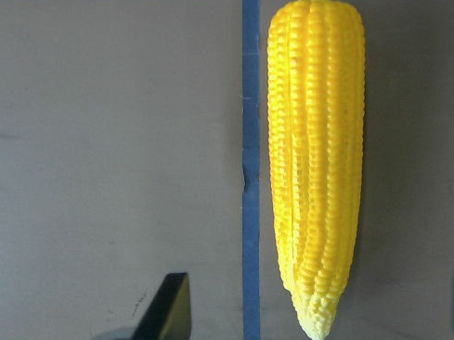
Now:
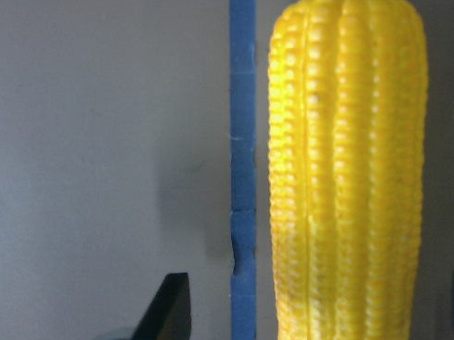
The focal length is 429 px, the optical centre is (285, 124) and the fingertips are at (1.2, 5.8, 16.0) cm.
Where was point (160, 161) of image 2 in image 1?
[195, 114]
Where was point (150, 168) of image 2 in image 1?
[189, 119]
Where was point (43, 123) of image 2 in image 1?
[117, 88]
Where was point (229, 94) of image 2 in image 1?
[242, 68]
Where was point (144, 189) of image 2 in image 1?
[184, 133]
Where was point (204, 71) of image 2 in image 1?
[225, 53]
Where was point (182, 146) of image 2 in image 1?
[210, 103]
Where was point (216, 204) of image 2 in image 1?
[233, 144]
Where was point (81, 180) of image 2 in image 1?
[141, 127]
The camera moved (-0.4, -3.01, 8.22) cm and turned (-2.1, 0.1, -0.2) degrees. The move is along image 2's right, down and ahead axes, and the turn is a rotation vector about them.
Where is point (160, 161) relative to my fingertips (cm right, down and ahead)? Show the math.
Match in image 1: (195, 114)
Lens distortion: small
Corrected for the turn = (195, 114) rotated by (2.1, -0.1, 0.2) degrees = (194, 98)
Parallax in y = 98 - 161 = -63 px
Pixels from centre = 98 - 124 = -26 px
Depth = (focal length · move down - pixels from centre · move ahead) / parallax = (429 · (-3.01) - (-26) · 8.22) / (-63) = (-1291.29 - (-213.72)) / (-63) = -1077.57 / (-63) = 17.1 cm
Right of the camera = (x - centre x) · depth / focal length = (160 - 285) · 17.1 / 429 = -5.0 cm
Down from the camera = (y - centre y) · depth / focal length = (161 - 124) · 17.1 / 429 = 1.5 cm
Offset = (right, down, depth) - fingertips = (-5.0, 1.5, 17.1) - (1.2, 5.8, 16.0) = (-6.2, -4.3, 1.1) cm
Between the fingers? no
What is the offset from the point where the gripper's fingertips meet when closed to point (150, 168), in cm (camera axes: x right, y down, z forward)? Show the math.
Match in image 1: (189, 119)
Lens distortion: small
Corrected for the turn = (189, 119) rotated by (2.1, -0.1, 0.2) degrees = (188, 103)
Parallax in y = 103 - 168 = -65 px
Pixels from centre = 103 - 124 = -21 px
Depth = (focal length · move down - pixels from centre · move ahead) / parallax = (429 · (-3.01) - (-21) · 8.22) / (-65) = (-1291.29 - (-172.62)) / (-65) = -1118.67 / (-65) = 17.2 cm
Right of the camera = (x - centre x) · depth / focal length = (150 - 285) · 17.2 / 429 = -5.4 cm
Down from the camera = (y - centre y) · depth / focal length = (168 - 124) · 17.2 / 429 = 1.8 cm
Offset = (right, down, depth) - fingertips = (-5.4, 1.8, 17.2) - (1.2, 5.8, 16.0) = (-6.6, -4.0, 1.2) cm
Between the fingers? no
